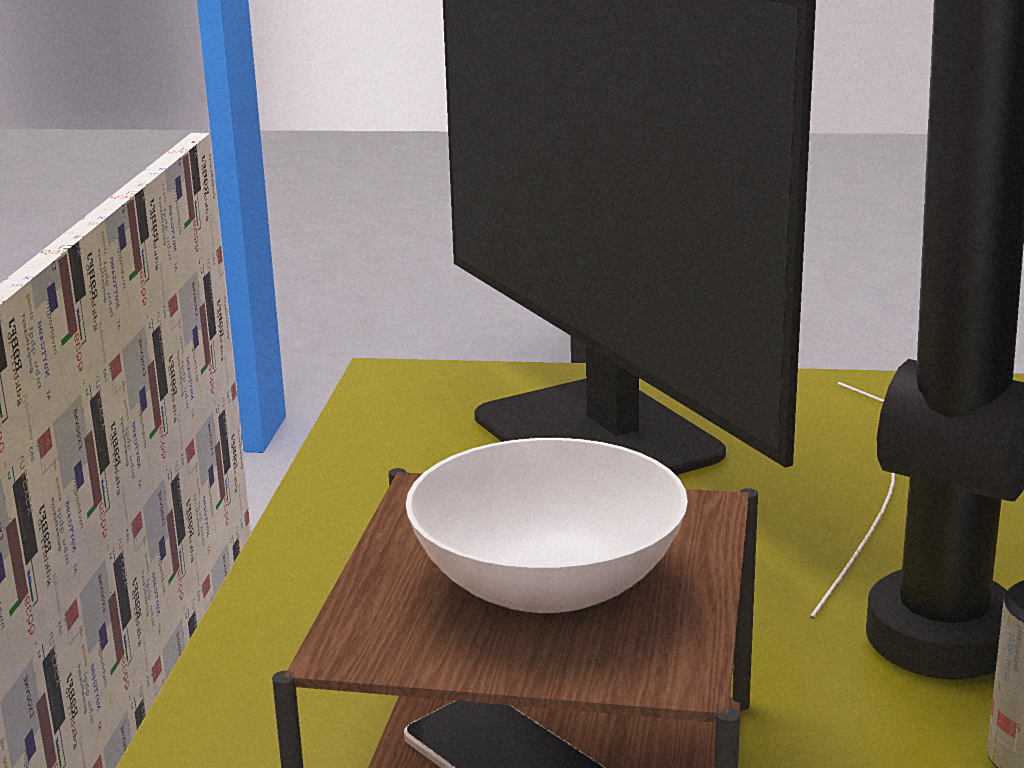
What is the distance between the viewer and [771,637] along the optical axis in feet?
3.823

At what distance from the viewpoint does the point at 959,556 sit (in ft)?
3.580

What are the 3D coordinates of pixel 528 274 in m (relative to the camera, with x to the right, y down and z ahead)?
(0.016, -0.108, 1.543)

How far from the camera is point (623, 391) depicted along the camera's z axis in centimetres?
145.9

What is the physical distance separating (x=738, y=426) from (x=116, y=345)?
55.3cm

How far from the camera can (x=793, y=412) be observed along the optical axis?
1.206 meters

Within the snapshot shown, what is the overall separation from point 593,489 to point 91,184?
4.325m

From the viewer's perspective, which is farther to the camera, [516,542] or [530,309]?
[530,309]

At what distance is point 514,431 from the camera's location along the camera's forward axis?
1489 millimetres

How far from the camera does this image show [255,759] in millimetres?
1044

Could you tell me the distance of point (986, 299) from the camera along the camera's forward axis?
3.308ft

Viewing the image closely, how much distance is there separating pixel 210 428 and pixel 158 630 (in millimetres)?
240

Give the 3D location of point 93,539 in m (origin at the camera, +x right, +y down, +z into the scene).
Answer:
(-0.361, 0.134, 1.349)

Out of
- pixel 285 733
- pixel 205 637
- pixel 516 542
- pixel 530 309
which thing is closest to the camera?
pixel 285 733

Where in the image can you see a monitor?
(640, 208)

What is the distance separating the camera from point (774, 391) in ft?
3.975

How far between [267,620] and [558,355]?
2.390 m

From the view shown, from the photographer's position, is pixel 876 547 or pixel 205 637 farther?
pixel 876 547
